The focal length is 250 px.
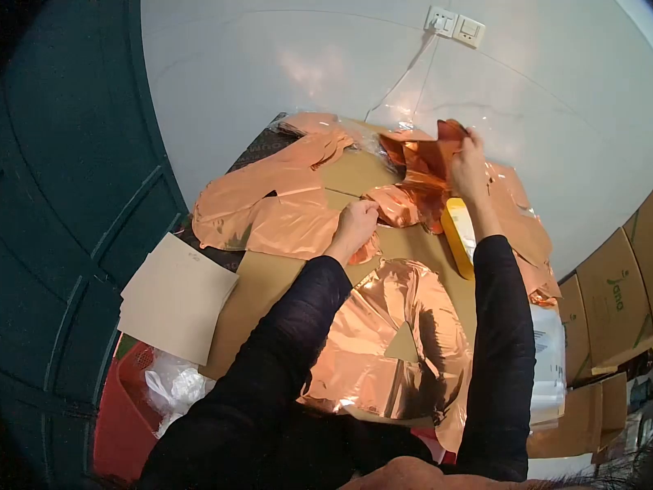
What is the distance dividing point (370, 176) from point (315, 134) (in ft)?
0.728

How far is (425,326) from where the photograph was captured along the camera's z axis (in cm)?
39.7

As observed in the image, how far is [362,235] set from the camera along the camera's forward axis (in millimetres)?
435

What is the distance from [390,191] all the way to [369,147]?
0.584 feet

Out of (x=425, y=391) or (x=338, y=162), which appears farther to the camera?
(x=338, y=162)

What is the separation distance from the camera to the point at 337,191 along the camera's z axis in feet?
1.855

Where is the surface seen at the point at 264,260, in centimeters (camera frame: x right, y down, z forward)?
(-11.2, 2.8, 44.3)

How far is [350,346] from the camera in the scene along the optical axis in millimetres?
370

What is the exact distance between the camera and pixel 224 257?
0.442m

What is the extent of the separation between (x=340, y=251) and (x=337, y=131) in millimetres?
443

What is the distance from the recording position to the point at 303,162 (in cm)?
61.2

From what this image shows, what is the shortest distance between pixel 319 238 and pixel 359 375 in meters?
0.262

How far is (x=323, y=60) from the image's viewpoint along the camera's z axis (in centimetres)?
64.6

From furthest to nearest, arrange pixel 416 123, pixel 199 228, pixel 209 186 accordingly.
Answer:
pixel 416 123
pixel 209 186
pixel 199 228

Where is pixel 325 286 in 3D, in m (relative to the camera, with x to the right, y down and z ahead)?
(-0.001, 0.062, 0.368)

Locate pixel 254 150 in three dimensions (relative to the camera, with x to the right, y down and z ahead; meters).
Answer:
(-0.211, -0.271, 0.669)

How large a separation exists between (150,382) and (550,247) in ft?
4.905

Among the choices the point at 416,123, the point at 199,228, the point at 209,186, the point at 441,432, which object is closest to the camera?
the point at 441,432

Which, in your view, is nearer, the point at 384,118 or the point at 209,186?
the point at 209,186

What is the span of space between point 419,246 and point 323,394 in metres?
0.344

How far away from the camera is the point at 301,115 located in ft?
2.541

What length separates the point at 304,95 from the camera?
2.565 ft
